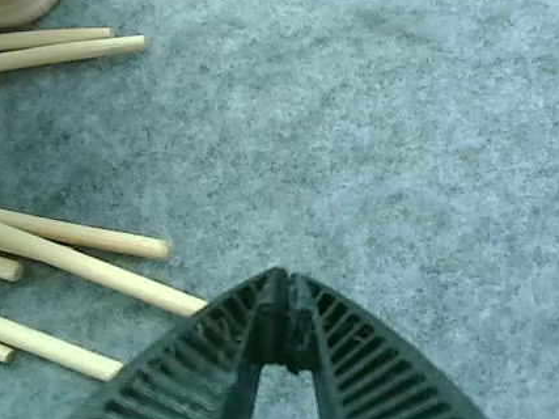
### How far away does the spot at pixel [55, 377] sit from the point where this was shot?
The spot at pixel [55, 377] sits about 6.5 inches away.

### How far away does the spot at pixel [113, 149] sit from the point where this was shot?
The spot at pixel [113, 149] sits about 7.3 inches away.

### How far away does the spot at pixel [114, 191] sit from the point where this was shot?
The spot at pixel [114, 191] sits about 7.1 inches away.

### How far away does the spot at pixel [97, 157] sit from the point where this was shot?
The spot at pixel [97, 157] sits about 7.3 inches away.

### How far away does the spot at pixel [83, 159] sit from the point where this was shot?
The spot at pixel [83, 159] sits about 7.4 inches away.

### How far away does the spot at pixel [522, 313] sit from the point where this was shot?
The spot at pixel [522, 313] sits about 6.0 inches away.

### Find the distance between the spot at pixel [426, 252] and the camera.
It's roughly 6.4 inches from the lens.

